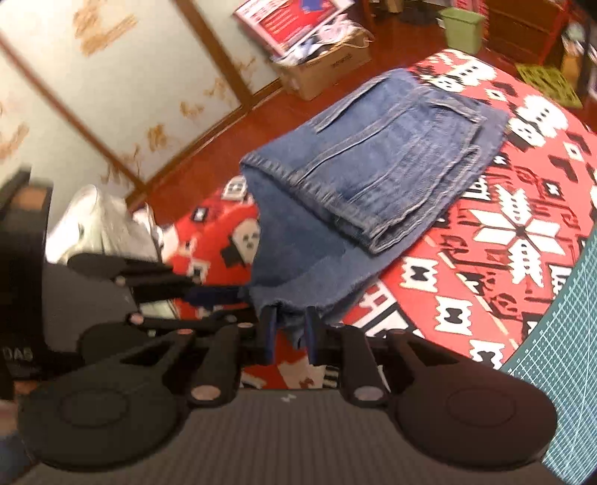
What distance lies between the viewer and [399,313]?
0.637 ft

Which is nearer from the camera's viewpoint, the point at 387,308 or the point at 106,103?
the point at 387,308

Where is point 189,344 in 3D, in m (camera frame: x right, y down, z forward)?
(-0.030, 0.030, 0.077)

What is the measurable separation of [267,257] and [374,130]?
15.9 cm

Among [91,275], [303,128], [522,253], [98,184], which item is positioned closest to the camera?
[91,275]

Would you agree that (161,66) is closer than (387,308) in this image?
No

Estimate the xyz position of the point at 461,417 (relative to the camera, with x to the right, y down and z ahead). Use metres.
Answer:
(0.036, 0.035, 0.040)

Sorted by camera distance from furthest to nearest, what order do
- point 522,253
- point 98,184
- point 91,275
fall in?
point 98,184
point 522,253
point 91,275

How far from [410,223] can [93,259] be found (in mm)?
237

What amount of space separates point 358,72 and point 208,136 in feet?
2.857

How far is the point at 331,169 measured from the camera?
23.4 centimetres

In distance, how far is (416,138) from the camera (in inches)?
8.65

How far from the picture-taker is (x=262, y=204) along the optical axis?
0.268 meters

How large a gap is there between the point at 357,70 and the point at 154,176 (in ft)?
4.043

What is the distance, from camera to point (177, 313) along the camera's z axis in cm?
26.8

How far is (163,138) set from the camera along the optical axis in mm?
1241

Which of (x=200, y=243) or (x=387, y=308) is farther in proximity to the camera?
(x=200, y=243)

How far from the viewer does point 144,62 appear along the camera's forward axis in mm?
925

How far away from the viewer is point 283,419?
1.86 inches

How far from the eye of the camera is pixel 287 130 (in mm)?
1184

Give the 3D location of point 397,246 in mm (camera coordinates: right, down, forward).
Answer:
(84, 1, 197)

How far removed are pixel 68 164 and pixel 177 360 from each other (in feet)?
4.891

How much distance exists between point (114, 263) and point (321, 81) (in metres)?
1.326
